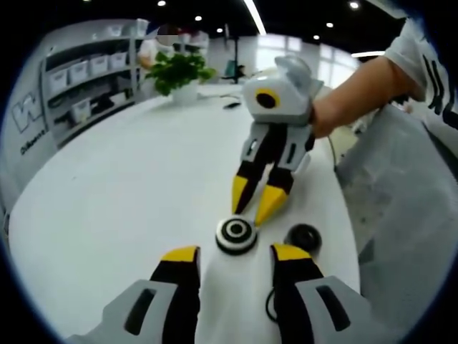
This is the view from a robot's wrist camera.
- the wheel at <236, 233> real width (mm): 41
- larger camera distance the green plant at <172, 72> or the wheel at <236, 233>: green plant
